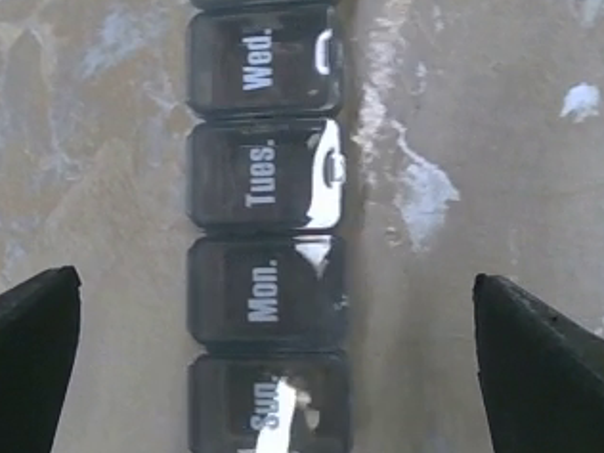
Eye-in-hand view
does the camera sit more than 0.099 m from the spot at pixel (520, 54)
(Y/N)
Y
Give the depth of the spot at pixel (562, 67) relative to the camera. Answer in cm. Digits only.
19.1
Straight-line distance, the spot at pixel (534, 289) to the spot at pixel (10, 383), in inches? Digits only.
5.0
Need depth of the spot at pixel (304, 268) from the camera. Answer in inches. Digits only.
7.1
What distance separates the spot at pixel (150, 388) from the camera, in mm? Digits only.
211
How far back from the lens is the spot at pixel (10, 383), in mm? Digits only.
118
